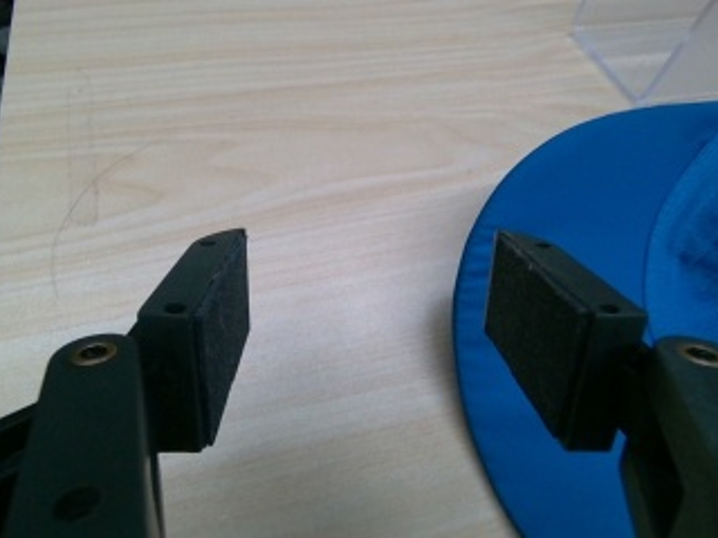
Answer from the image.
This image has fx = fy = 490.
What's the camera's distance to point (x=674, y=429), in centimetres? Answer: I'd estimate 6.3 centimetres.
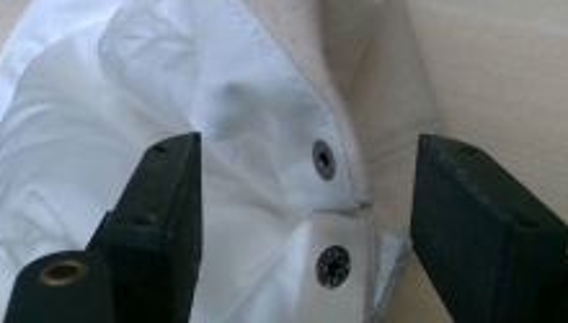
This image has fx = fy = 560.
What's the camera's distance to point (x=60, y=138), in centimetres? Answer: I'd estimate 17.3 centimetres.
